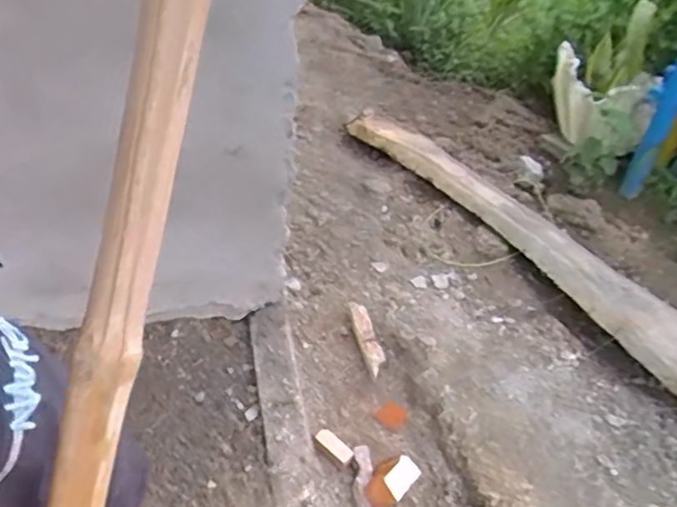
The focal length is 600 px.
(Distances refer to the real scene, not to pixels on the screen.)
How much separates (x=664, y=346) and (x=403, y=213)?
2.995ft

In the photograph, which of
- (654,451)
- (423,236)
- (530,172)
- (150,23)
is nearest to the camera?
(150,23)

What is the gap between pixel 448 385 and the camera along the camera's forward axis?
144.4cm

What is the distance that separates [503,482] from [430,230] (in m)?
0.887

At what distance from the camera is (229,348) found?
1495 millimetres

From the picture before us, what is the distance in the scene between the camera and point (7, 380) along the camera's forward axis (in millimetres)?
515

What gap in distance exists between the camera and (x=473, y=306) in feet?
5.598

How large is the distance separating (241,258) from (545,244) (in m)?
0.885

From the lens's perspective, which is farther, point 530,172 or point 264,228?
point 530,172

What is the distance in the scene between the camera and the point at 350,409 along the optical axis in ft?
4.857

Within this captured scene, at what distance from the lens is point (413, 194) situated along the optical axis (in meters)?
2.120

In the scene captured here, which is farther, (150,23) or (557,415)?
(557,415)

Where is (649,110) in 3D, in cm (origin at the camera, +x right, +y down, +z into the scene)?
(101.0, -46.4, 194.9)

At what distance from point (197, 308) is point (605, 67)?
160.9cm

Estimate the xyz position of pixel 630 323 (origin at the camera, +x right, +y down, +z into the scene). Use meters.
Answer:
(0.720, 0.173, 1.480)

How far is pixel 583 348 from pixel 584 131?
894 millimetres

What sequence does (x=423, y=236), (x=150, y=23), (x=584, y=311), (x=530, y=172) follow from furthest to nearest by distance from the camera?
(x=530, y=172)
(x=423, y=236)
(x=584, y=311)
(x=150, y=23)

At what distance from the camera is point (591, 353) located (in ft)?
5.095

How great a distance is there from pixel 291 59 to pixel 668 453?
1.132 m

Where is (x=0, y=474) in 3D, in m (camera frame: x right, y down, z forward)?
(-0.276, 0.181, 0.490)

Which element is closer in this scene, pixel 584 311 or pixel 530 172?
pixel 584 311

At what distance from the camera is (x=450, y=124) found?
2.635m

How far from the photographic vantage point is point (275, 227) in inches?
54.33
